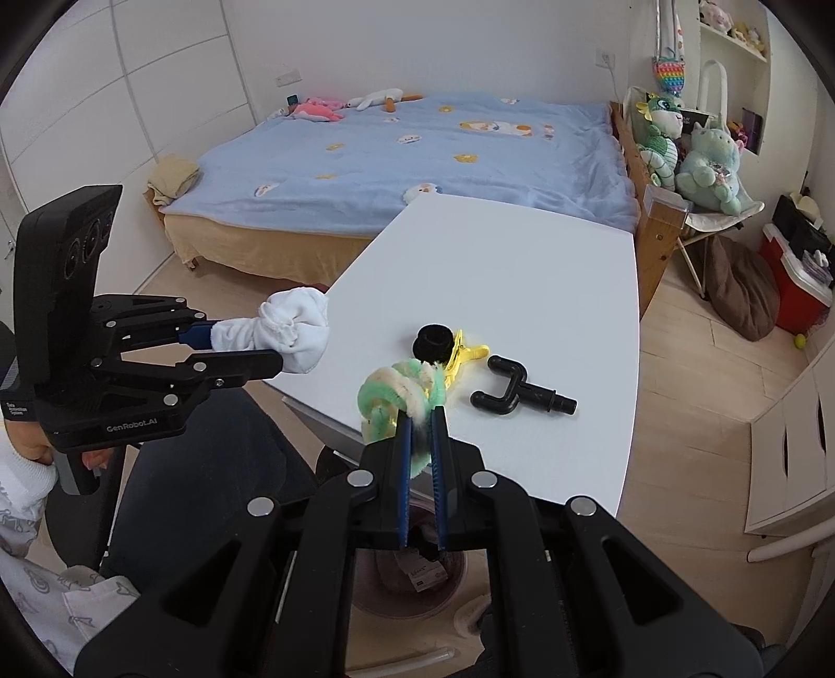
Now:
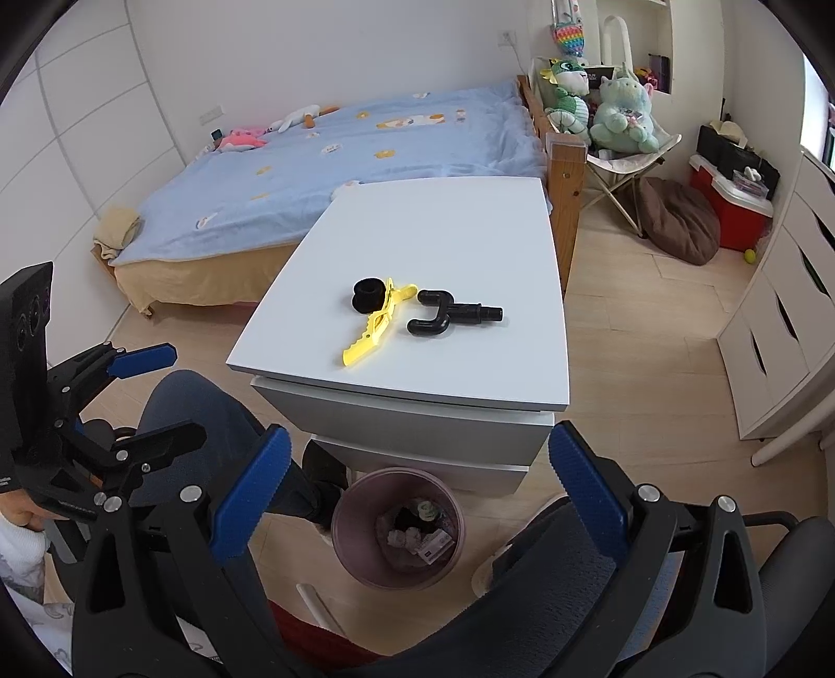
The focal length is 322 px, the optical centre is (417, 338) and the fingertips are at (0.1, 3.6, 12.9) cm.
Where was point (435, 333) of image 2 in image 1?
[500, 413]
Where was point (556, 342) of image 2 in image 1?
[620, 450]
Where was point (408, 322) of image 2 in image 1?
[473, 392]
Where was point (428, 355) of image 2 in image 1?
[489, 435]
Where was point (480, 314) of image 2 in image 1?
[552, 404]
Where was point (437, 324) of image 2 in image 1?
[504, 404]
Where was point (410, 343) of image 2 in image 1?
[471, 416]
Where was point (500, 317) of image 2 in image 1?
[572, 411]
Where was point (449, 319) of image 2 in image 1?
[518, 400]
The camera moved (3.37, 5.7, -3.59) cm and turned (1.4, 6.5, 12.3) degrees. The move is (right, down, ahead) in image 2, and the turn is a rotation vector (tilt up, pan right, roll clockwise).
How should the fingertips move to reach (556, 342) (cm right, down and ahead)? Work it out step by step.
Same point in image 1: (620, 450)
Lens distortion: too large to triangulate
Estimated depth ≈ 25.9 cm
Right of the camera ≈ 12.0 cm
Down from the camera ≈ 0.4 cm
Offset = (right, down, depth) - fingertips = (12.0, 0.4, 25.9) - (0.1, 3.6, 12.9) = (11.9, -3.2, 13.0) cm
Between the fingers? no
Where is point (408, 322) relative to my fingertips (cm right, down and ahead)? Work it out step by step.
Same point in image 1: (473, 392)
Lens distortion: small
Without the rotation = (473, 392) rotated by (-1.4, -6.5, -12.3) degrees = (447, 390)
Disparity in y = 390 - 322 = 68 px
Pixels from centre = 390 - 338 = 52 px
Depth = (focal length * move down - pixels from centre * move ahead) / disparity = (322 * 5.7 - 52 * (-3.59)) / 68 = (1835.4 - (-186.68)) / 68 = 2022.08 / 68 = 29.7 cm
Right of the camera = (x - centre x) * depth / focal length = (408 - 417) * 29.7 / 322 = -0.8 cm
Down from the camera = (y - centre y) * depth / focal length = (322 - 338) * 29.7 / 322 = -1.5 cm
Offset = (right, down, depth) - fingertips = (-0.8, -1.5, 29.7) - (0.1, 3.6, 12.9) = (-0.9, -5.1, 16.8) cm
Between the fingers? no
